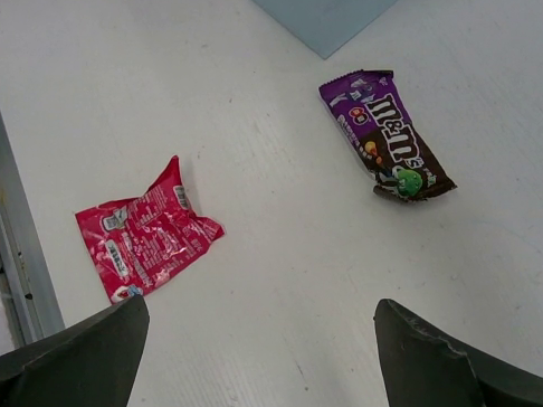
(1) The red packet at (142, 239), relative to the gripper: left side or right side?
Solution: left
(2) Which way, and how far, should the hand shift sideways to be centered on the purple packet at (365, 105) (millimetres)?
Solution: right by 74 millimeters
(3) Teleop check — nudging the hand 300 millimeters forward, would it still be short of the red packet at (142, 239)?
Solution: no
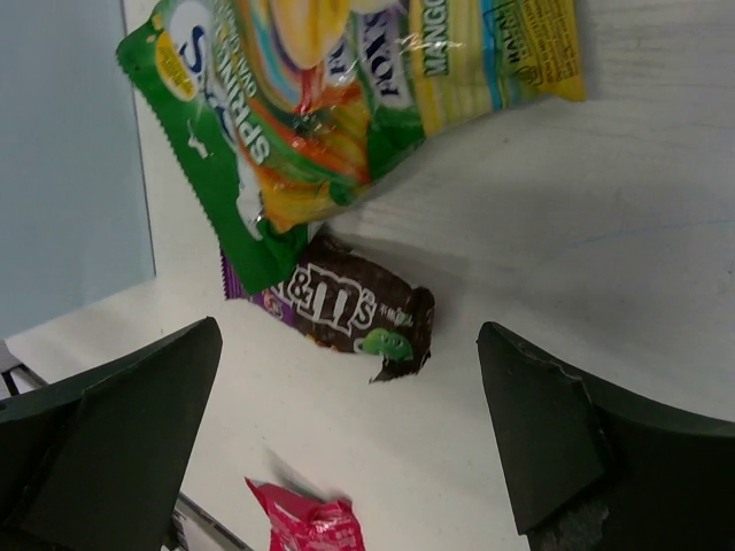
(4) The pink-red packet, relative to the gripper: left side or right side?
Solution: left
